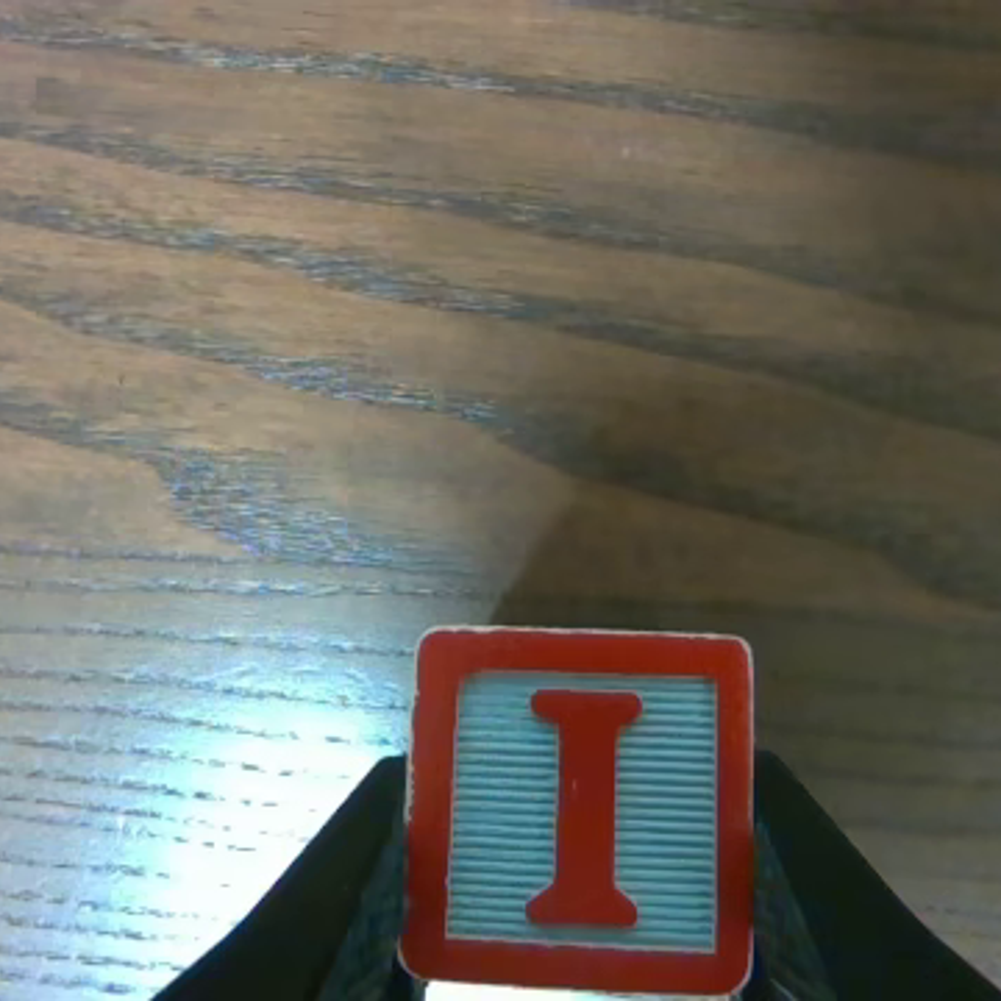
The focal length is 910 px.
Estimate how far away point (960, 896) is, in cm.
11.3
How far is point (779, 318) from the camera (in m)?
0.112
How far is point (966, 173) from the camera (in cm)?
11.1
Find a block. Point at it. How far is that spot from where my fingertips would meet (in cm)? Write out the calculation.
Where the fingertips would meet: at (559, 827), depth ≈ 9.5 cm
Block: at (579, 885), depth ≈ 7.7 cm
Forward = object depth − fingertip depth = 7.7 − 9.5 = -1.8 cm
Right of the fingertips ≈ 0.2 cm
Down from the fingertips ≈ -0.2 cm
Straight-line distance = √(forward² + right² + down²) = √((-1.8)² + 0.2² + (-0.2)²) = 1.8 cm
